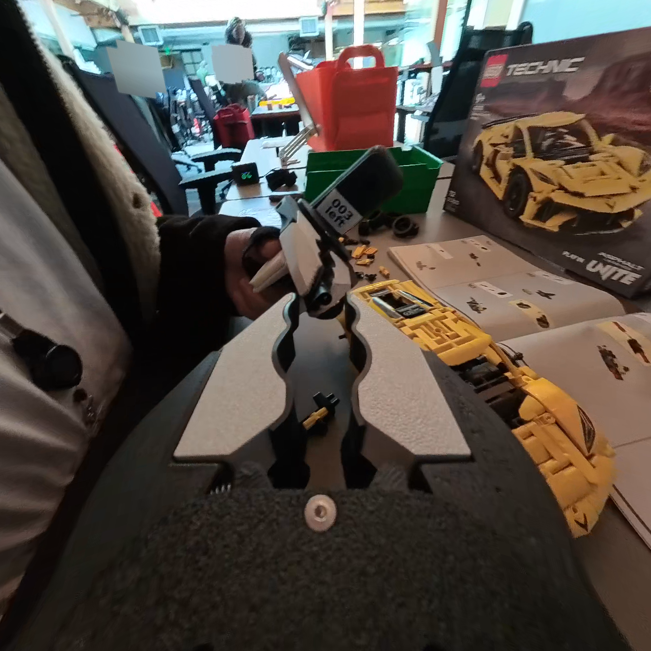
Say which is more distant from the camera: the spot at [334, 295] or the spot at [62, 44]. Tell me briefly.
The spot at [62, 44] is further.
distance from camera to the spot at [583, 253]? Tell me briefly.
That's 15.5 inches.
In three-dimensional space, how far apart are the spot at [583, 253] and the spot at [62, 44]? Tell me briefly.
roughly 263.0 inches
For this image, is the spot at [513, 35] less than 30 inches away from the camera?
no
